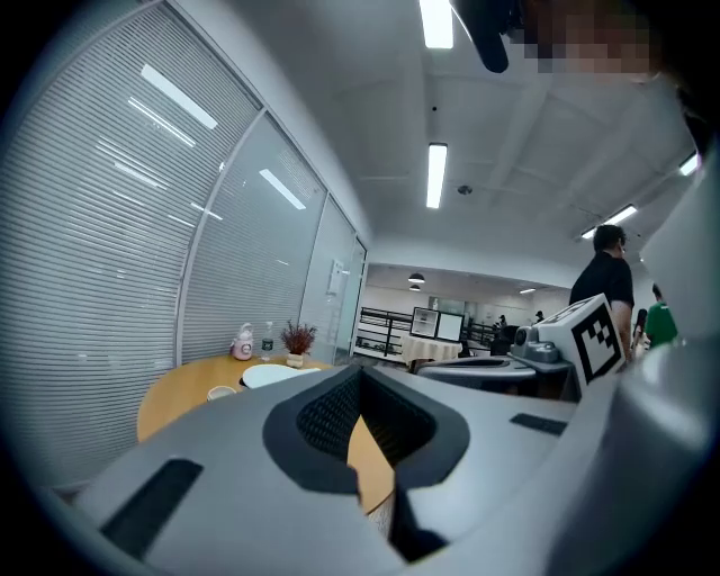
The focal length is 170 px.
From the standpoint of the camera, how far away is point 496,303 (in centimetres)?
485.6

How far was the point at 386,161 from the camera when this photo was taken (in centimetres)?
246.1

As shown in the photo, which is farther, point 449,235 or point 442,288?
point 442,288

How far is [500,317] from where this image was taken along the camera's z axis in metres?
4.761

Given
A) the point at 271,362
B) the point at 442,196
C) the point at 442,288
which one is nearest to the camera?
the point at 271,362

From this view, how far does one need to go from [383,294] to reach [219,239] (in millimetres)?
5286

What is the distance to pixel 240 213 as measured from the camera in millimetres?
850

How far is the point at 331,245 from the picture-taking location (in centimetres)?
205.4

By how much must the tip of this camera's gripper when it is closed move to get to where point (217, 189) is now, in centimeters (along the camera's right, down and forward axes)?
(-77.2, -57.6, 56.4)

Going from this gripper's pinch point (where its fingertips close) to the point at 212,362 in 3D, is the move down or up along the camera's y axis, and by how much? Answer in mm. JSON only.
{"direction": "down", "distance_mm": 332}

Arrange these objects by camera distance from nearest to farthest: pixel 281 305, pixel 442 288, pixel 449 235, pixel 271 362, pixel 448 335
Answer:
pixel 271 362 → pixel 281 305 → pixel 448 335 → pixel 449 235 → pixel 442 288

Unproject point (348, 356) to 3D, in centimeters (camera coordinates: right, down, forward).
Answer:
(-26.4, 150.0, 349.9)

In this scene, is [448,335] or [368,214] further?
[368,214]

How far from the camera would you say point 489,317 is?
191.28 inches

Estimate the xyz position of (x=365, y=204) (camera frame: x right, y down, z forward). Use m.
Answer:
(0.088, -1.565, 3.015)

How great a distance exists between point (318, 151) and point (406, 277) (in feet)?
15.272

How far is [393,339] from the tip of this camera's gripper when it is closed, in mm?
4229

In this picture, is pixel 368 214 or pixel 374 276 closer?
pixel 368 214

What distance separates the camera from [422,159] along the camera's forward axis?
2.283 metres

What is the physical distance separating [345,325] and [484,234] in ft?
12.162

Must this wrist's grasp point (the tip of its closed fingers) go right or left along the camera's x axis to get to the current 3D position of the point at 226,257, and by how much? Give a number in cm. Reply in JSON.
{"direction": "left", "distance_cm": 78.0}

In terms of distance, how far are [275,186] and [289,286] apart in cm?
82.0

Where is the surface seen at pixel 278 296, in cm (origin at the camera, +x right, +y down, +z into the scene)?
(-66.9, 7.9, 130.4)

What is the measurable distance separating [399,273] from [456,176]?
3.490m

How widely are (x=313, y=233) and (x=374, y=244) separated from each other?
8.066 ft

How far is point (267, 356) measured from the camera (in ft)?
2.917

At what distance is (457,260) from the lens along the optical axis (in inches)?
135.80
